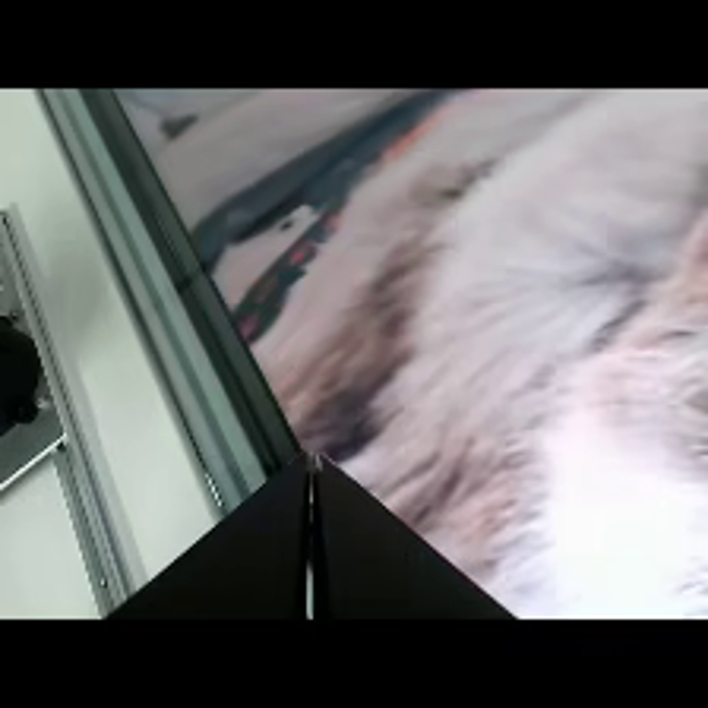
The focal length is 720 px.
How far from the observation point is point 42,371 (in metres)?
0.639

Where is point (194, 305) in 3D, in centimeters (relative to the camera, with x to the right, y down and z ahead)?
(-9.3, -7.3, 59.8)

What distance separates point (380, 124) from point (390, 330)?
0.185 metres

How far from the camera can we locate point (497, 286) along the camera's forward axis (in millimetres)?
474

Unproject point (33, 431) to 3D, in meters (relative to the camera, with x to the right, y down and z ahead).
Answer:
(-0.230, 0.032, 0.609)

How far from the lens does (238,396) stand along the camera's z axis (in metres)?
0.539

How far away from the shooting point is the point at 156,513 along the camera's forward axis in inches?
21.08

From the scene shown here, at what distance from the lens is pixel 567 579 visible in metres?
0.382

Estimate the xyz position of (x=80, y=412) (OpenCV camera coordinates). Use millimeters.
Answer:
(-192, 16, 613)

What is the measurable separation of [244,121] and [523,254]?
0.306 meters

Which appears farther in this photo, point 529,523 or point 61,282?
point 61,282

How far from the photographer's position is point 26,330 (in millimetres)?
673

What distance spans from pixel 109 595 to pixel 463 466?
27.2 cm

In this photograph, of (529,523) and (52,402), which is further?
(52,402)

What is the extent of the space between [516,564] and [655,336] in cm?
14.9

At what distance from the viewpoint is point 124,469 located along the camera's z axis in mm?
567

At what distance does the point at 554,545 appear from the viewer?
39.0cm

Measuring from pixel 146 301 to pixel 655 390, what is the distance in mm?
411

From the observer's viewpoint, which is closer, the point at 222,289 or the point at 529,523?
the point at 529,523

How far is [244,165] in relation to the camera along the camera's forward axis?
630mm

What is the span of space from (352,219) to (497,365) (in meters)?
0.176
